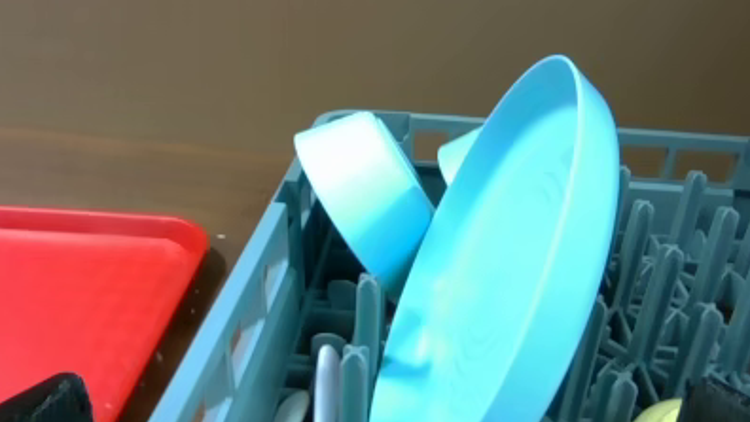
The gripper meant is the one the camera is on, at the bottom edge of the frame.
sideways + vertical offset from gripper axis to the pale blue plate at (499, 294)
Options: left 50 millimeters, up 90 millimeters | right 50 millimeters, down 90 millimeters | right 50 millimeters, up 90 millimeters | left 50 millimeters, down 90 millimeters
right 50 millimeters, down 90 millimeters

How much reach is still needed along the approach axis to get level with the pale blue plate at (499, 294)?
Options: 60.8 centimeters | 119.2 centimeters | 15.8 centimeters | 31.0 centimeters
15.8 centimeters

